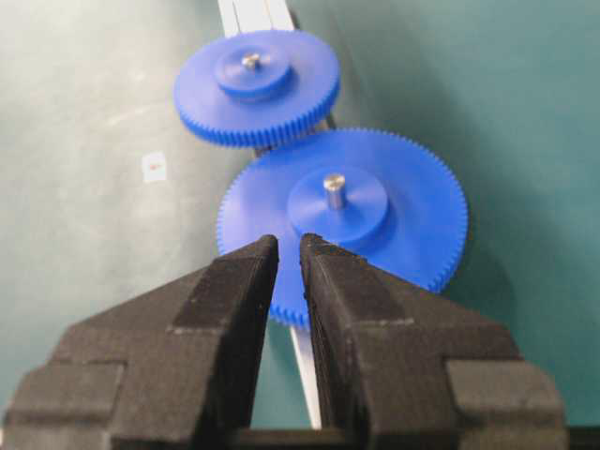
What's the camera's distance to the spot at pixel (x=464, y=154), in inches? 17.5 inches
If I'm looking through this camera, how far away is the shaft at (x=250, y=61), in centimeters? 41.5 centimeters
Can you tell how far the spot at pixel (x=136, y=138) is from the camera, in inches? 20.0 inches
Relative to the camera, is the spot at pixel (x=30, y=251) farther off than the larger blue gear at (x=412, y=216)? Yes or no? yes
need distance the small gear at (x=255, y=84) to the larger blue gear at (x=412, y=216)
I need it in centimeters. 14.2 centimeters
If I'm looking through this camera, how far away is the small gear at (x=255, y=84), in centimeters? 40.8 centimeters
